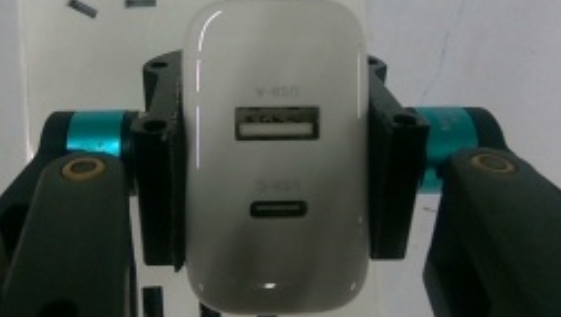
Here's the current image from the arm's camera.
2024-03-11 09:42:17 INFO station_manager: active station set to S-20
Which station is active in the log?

The active station is S-20.

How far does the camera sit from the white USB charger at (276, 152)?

about 87 mm

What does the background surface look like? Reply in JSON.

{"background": "plain pale surface", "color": "off-white or light grey"}

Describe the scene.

A glossy white block with a USB-A port and a smaller USB-C port is held between two black gripper jaws. The gripper's arms are dark with shiny teal parts at the joints. Behind it is a pale, plain surface with a few small dark marks or pieces.

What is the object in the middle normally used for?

It is normally used to charge devices through USB cables.

